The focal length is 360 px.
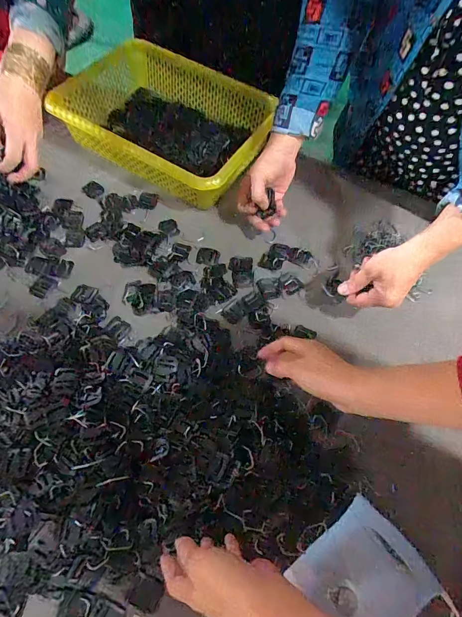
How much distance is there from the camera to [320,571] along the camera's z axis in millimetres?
389

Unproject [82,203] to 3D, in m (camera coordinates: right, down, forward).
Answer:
(-0.259, -0.184, 0.626)

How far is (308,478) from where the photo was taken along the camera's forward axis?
1.423ft

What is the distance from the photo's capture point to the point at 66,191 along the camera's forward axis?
63.4cm

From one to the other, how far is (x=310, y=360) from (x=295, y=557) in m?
0.221

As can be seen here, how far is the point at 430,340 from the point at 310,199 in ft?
1.027

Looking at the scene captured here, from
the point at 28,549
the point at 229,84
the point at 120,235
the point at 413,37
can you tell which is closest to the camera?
the point at 28,549

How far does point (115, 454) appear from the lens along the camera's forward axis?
1.351 feet

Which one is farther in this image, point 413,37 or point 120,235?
point 120,235

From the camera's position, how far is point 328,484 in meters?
0.433

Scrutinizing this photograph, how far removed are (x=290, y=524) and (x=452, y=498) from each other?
0.747 ft

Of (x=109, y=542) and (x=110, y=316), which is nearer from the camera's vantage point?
(x=109, y=542)

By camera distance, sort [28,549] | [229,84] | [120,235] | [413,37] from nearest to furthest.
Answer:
[28,549] < [413,37] < [120,235] < [229,84]

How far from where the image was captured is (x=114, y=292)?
55.0cm

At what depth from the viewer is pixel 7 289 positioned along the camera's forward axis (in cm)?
54.3

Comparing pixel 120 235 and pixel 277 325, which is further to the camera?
pixel 120 235

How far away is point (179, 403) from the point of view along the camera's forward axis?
1.487ft

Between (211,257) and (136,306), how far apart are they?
146 millimetres

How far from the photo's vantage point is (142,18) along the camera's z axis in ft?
2.401

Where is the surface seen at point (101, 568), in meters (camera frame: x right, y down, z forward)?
(-0.141, 0.283, 0.390)

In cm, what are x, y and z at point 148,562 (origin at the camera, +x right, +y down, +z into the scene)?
(-9.1, 28.1, 39.6)

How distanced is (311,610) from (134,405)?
0.271 metres

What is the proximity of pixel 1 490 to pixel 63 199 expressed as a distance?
1.494 ft
